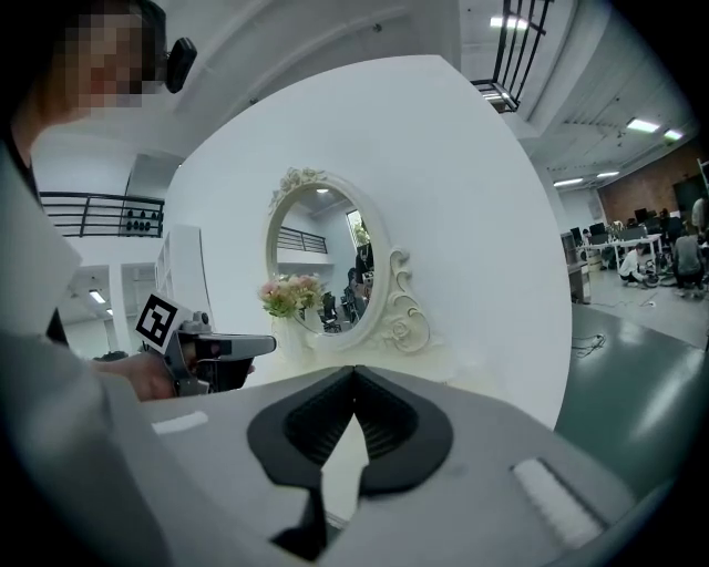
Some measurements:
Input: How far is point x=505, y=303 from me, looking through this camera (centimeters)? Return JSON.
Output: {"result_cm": 38.5}
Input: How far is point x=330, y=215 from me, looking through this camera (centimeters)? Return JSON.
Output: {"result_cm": 59.6}
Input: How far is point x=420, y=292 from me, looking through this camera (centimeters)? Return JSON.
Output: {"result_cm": 47.1}
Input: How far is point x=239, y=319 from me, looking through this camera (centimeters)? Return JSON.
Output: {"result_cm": 83.8}
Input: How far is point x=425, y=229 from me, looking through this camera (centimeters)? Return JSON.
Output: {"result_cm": 45.6}
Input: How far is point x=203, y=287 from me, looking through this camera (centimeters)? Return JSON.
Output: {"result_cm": 102.3}
